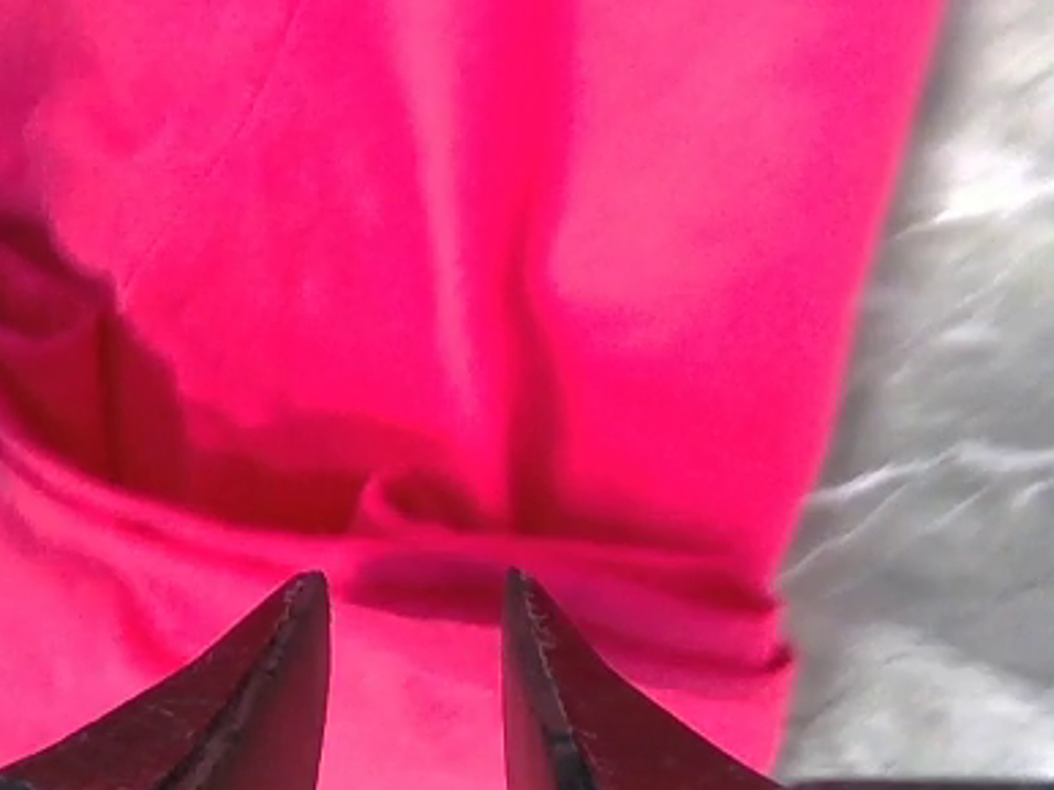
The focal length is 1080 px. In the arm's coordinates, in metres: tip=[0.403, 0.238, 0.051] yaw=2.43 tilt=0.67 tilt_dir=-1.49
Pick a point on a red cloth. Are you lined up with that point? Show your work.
Red cloth: pixel (363, 200)
Spot straight below the gripper: (458, 558)
Gap right in the picture ≈ -0.015 m
Gap up in the picture ≈ 0.051 m
Picture right, in the arm's axes = (cos(yaw), sin(yaw)) = (cos(2.43), sin(2.43)) = (-0.757, 0.653)
Picture up, in the arm's axes = (-sin(yaw), cos(yaw)) = (-0.653, -0.757)
Move = gap right × picture right + gap up × picture up = -0.015 × (-0.757, 0.653) + 0.051 × (-0.653, -0.757) = (-0.022, -0.048) m
Goal = tip + move = (0.403, 0.238) + (-0.022, -0.048) = (0.381, 0.190) m
Distance to move = √((-0.022)² + (-0.048)²) = 0.053 m
Lined up (within 0.02 m)? 0.053 ≥ 0.02, so no
